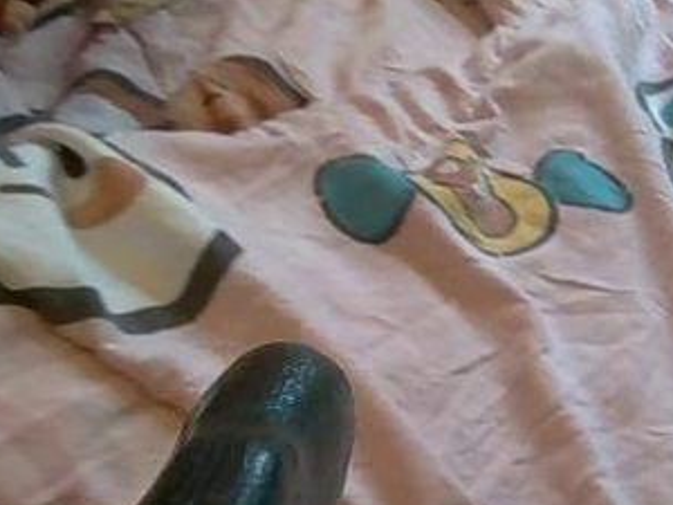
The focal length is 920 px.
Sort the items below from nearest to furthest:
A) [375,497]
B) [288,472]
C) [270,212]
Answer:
[288,472] → [375,497] → [270,212]

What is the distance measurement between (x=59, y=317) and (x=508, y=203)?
206mm

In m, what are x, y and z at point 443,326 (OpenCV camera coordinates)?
(0.039, 0.027, 0.331)

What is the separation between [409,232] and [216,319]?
10.8cm

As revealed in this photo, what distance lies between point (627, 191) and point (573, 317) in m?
0.096

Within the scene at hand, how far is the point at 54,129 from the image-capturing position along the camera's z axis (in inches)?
13.56

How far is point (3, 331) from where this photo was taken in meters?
0.257

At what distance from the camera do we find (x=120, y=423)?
24.9cm

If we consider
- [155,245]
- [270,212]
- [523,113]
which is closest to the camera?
[155,245]

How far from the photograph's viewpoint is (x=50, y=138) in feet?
1.115

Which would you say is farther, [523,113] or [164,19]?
[164,19]

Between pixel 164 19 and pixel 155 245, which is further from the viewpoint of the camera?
pixel 164 19

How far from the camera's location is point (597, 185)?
0.417 meters

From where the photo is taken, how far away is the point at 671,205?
0.413m

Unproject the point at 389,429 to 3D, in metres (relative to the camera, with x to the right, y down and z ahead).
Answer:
(0.015, 0.053, 0.269)

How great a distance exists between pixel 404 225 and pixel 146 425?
155 millimetres

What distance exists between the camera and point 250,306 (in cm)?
29.5

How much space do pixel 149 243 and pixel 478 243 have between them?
0.136 meters

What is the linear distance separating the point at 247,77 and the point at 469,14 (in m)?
0.184

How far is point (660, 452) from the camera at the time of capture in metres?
0.306

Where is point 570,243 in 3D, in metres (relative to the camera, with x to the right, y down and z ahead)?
(0.101, -0.005, 0.385)

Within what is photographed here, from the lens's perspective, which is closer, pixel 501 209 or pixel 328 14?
pixel 501 209

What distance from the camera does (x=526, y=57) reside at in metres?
0.486
